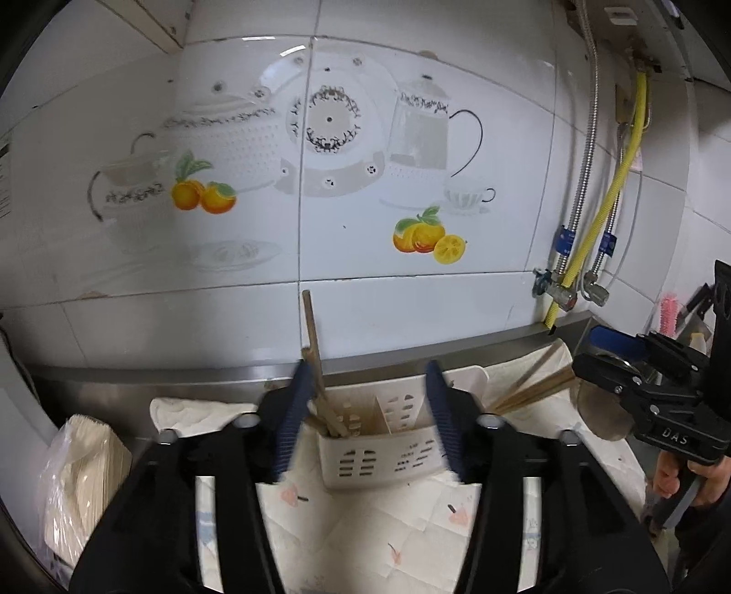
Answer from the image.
depth of the white slotted utensil holder at (x=378, y=449)	23.6 cm
distance from the pale cloth at (x=365, y=530) to point (x=499, y=462)	29.0 cm
point (x=526, y=354) depth from viewpoint	45.8 cm
the pale cloth at (x=365, y=530) distance to camera	24.1 cm
camera range to the steel ledge at (x=411, y=357)	37.0 cm
camera proximity point (x=343, y=95) vs point (x=449, y=337)	point (x=343, y=95)
point (x=260, y=223) depth value	24.6 cm
distance from camera to point (x=499, y=462)	6.1 cm
